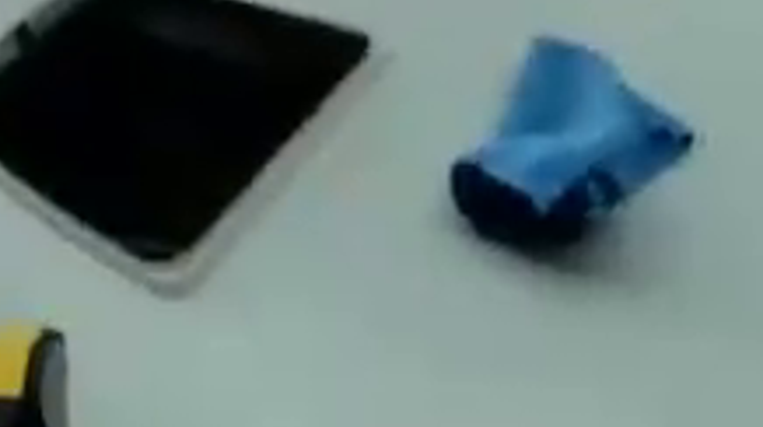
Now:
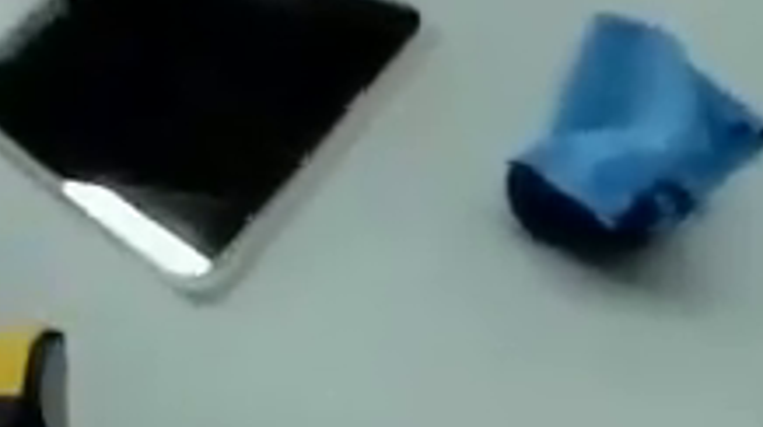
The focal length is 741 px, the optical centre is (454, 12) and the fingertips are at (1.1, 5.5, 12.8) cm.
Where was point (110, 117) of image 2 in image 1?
[77, 131]
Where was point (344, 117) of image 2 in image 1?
[301, 130]
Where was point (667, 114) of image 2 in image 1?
[600, 119]
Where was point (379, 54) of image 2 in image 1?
[333, 74]
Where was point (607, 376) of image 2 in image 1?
[555, 356]
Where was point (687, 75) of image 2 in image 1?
[619, 90]
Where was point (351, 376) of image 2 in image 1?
[315, 360]
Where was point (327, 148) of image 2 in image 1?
[286, 158]
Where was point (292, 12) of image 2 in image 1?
[249, 37]
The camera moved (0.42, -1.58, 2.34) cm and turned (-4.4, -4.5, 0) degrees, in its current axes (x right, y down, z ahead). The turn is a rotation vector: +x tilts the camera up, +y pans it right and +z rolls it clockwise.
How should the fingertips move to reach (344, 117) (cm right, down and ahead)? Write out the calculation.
In image 1: (301, 130)
Lens distortion: small
Without the rotation = (301, 130) rotated by (4.4, 4.5, 0) degrees = (362, 71)
Shift in y = 71 - 117 = -46 px
Pixels from centre = 71 - 12 = 59 px
Depth = (focal length · move down - pixels from centre · move ahead) / shift = (741 · (-1.58) - 59 · 2.34) / (-46) = (-1170.78 - 138.06) / (-46) = -1308.84 / (-46) = 28.5 cm
Right of the camera = (x - centre x) · depth / focal length = (344 - 454) · 28.5 / 741 = -4.2 cm
Down from the camera = (y - centre y) · depth / focal length = (117 - 12) · 28.5 / 741 = 4.0 cm
From the fingertips = (right, down, depth) - fingertips = (-4.2, 4.0, 28.5) - (1.1, 5.5, 12.8) = (-5.3, -1.5, 15.7) cm
Between the fingers? no
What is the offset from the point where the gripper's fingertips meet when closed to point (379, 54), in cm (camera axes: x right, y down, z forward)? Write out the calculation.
In image 1: (333, 74)
Lens distortion: small
Without the rotation = (333, 74) rotated by (4.4, 4.5, 0) degrees = (392, 17)
Shift in y = 17 - 54 = -37 px
Pixels from centre = 17 - 12 = 5 px
Depth = (focal length · move down - pixels from centre · move ahead) / shift = (741 · (-1.58) - 5 · 2.34) / (-37) = (-1170.78 - 11.7) / (-37) = -1182.48 / (-37) = 32.0 cm
Right of the camera = (x - centre x) · depth / focal length = (379 - 454) · 32.0 / 741 = -3.2 cm
Down from the camera = (y - centre y) · depth / focal length = (54 - 12) · 32.0 / 741 = 1.8 cm
From the fingertips = (right, down, depth) - fingertips = (-3.2, 1.8, 32.0) - (1.1, 5.5, 12.8) = (-4.3, -3.7, 19.2) cm
Between the fingers? no
